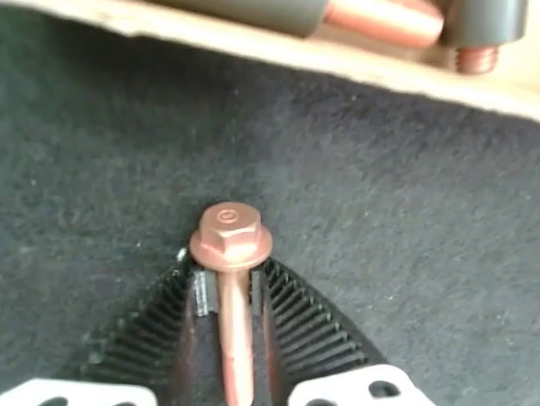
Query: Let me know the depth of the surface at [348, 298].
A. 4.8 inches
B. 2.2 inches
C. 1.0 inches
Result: A
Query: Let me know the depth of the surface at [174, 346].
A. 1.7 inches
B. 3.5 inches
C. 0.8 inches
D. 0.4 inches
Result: B
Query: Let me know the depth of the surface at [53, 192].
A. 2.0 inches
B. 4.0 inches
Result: B
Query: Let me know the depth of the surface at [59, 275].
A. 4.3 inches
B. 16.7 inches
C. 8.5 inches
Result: A
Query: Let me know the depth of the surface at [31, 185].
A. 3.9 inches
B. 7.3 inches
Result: A
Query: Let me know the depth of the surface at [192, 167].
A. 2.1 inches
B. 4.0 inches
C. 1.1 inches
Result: B
